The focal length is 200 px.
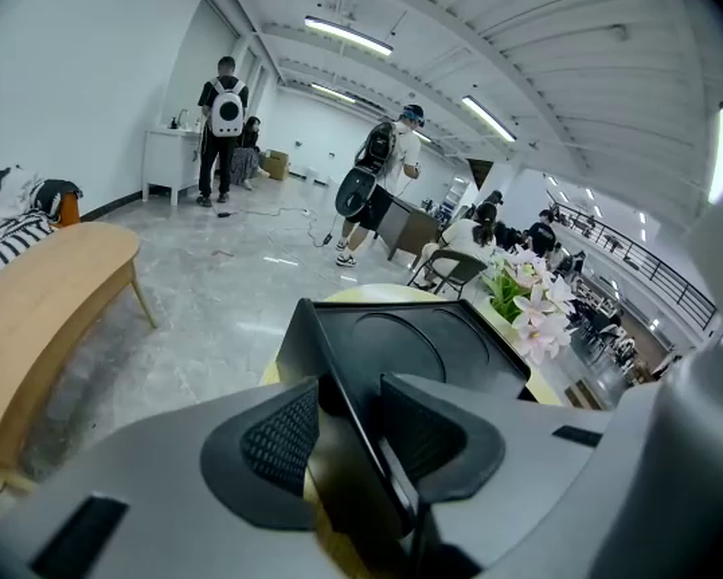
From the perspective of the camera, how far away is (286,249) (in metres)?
1.845

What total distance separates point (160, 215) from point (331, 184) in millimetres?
2870

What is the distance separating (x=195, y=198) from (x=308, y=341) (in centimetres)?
290.8

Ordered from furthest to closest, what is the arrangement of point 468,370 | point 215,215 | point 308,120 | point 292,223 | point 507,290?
point 308,120 > point 292,223 > point 215,215 > point 507,290 > point 468,370

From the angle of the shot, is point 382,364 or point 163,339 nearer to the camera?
point 382,364

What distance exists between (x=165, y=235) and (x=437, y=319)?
6.558 feet

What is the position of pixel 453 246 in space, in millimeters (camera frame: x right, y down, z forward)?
(815, -373, 1702)

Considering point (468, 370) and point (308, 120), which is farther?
point (308, 120)

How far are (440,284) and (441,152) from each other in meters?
4.261

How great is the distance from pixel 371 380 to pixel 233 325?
111.8 centimetres

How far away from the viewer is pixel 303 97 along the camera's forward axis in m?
3.722

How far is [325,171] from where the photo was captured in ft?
15.737

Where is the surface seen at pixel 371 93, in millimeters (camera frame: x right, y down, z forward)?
(310, -4476, 3520)

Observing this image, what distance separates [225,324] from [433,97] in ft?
15.137

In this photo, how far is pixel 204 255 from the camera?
126.4 cm

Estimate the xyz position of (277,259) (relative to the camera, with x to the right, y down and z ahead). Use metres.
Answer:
(-0.719, -0.251, 1.643)

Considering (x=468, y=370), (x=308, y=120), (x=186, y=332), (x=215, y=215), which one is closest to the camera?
(x=468, y=370)

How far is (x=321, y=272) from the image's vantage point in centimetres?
179.0

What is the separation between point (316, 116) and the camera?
404.8 centimetres

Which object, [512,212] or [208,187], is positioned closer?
[208,187]

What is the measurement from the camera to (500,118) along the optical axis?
2.535 metres

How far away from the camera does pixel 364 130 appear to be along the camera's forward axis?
4.378 metres

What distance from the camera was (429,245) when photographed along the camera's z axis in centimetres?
210.0
